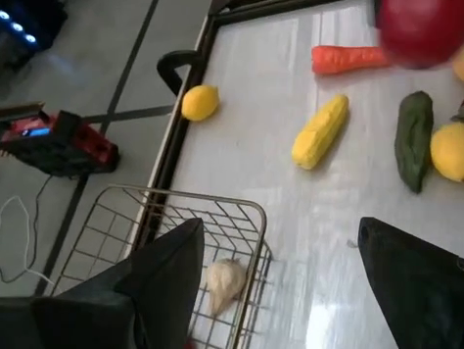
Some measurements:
What's the sideways correction so the jaws line up with the pale bulb at (227, 279)? Roughly is fine. Don't use digits. -> left by four centimetres
What's the approach distance from the fingertips to the carrot at (351, 59)? Roughly is fine. Don't use digits. -> forty centimetres
How far in the gripper's pointing direction does the pale bulb at (227, 279) lie beyond the fingertips? Roughly is fine. Don't use digits. -> twenty-one centimetres
Which way in the onboard image, up or down, gets the tool pointing at the pale bulb at (227, 279)? -> down
For the carrot at (351, 59), give the up-or-down offset from the gripper's boresight in the wrist image. Roughly is fine. Don't use digits. -> up by six centimetres
Lateral offset, tool tip to the carrot at (351, 59)? Roughly is fine. Don't use digits. -> right by thirteen centimetres
